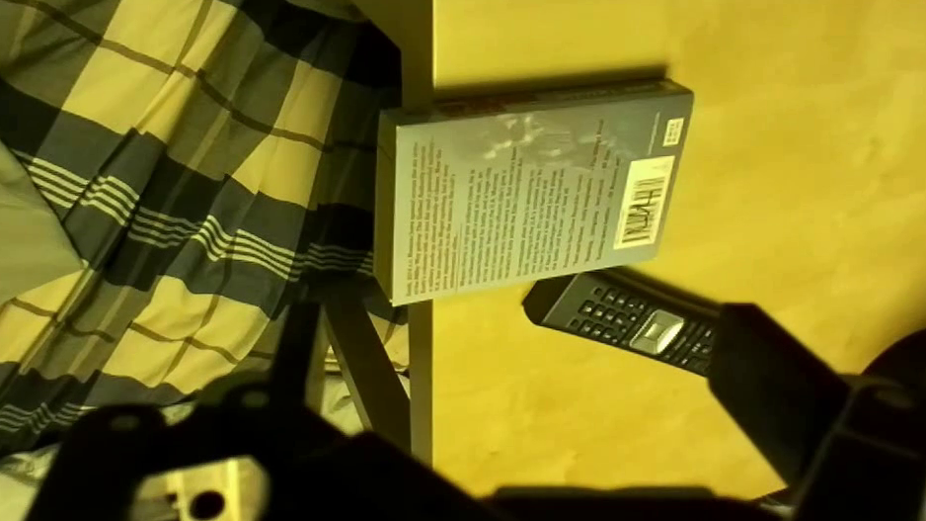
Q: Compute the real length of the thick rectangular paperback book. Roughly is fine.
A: 7 inches
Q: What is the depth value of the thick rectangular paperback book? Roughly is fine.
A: 15 inches
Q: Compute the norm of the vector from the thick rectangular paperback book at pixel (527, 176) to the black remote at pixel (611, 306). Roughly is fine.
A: 5 inches
